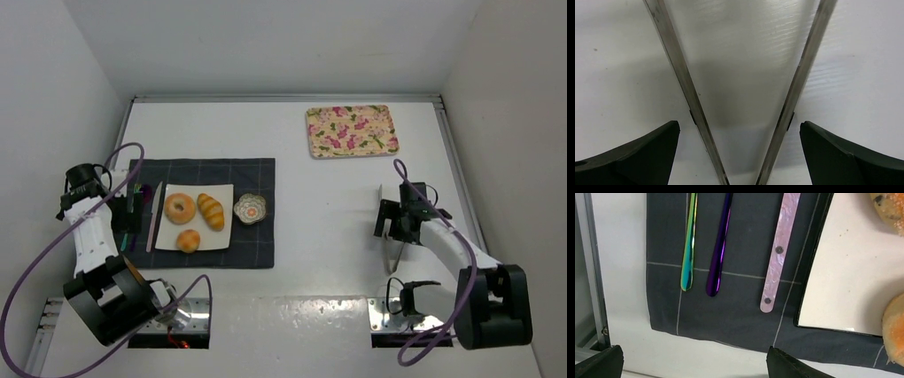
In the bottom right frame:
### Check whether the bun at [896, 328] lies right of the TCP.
Yes.

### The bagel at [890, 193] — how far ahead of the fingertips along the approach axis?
Roughly 2.7 in ahead of the tips.

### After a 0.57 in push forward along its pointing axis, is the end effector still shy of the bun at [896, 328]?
Yes.

